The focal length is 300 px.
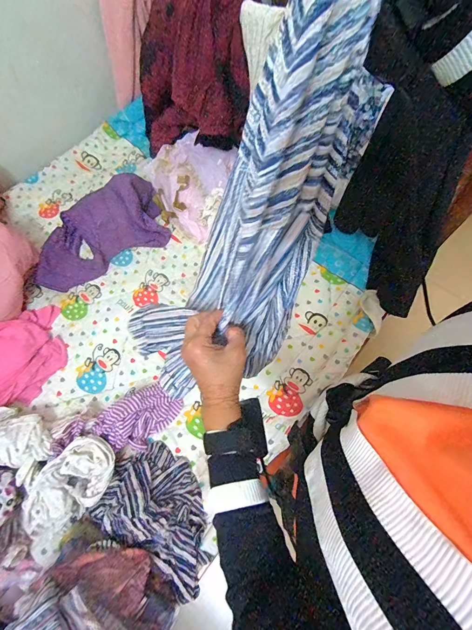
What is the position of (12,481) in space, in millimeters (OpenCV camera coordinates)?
(-566, 421, 754)

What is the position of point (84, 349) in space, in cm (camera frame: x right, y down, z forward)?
(-47.7, 10.9, 93.5)

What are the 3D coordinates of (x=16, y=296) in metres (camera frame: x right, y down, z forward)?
(-0.683, -0.057, 0.926)

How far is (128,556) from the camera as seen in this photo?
0.63m

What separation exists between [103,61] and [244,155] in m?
1.23

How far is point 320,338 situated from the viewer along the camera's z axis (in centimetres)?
92.6

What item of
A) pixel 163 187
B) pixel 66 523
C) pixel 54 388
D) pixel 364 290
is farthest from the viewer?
pixel 163 187

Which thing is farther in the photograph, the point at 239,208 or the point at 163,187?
the point at 163,187

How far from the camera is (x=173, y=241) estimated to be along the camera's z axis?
1063 millimetres

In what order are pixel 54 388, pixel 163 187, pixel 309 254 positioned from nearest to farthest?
pixel 309 254 → pixel 54 388 → pixel 163 187

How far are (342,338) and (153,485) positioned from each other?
657mm

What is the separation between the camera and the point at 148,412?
0.81 m

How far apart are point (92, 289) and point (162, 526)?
28.84 inches

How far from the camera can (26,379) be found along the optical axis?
34.01 inches

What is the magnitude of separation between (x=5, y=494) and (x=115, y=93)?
1362 mm

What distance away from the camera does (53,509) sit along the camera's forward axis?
0.72 metres

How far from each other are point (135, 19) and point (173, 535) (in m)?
1.52

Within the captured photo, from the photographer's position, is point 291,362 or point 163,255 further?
point 163,255

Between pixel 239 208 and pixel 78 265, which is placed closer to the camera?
pixel 239 208

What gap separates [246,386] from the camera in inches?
34.27

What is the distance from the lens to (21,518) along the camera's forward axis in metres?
0.73

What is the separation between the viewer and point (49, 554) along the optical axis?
2.322 ft

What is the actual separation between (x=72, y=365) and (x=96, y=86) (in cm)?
103.6
